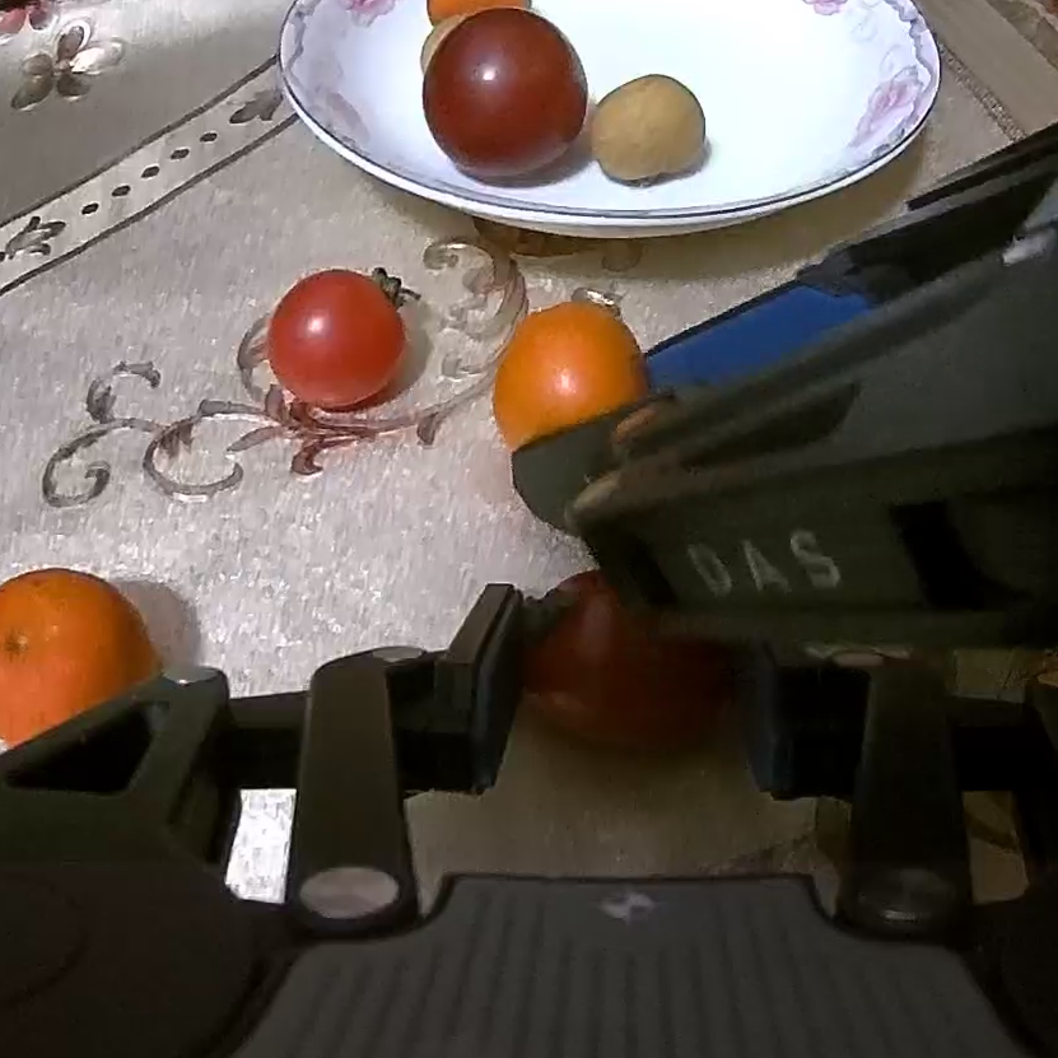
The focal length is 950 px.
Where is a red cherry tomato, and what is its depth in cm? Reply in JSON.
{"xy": [338, 331], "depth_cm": 18.3}
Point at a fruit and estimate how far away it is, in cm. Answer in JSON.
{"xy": [55, 642], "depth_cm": 12.9}
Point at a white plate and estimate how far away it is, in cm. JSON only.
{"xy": [805, 56], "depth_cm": 27.0}
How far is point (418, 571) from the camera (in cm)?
17.3
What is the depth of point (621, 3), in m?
0.288
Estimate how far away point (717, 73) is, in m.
0.268
